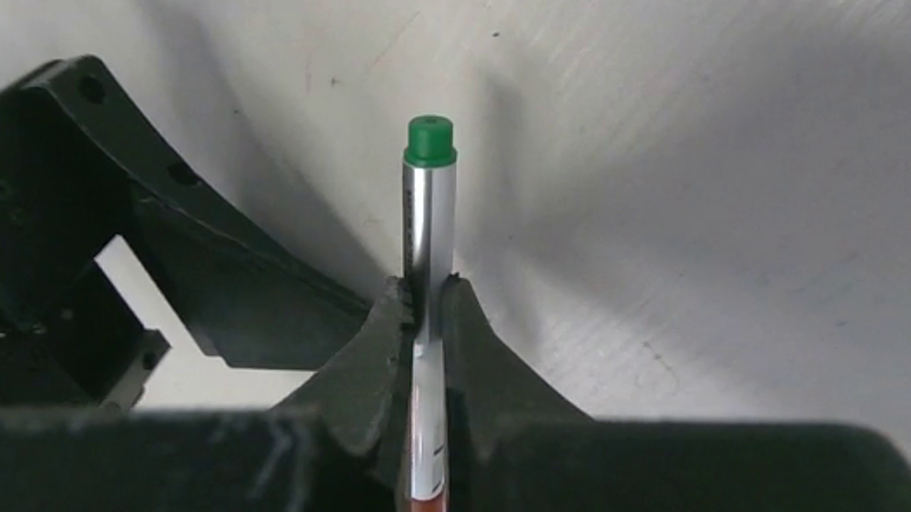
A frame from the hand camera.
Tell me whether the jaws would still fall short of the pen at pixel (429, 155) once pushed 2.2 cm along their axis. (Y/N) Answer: N
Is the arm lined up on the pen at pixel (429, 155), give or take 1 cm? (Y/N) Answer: N
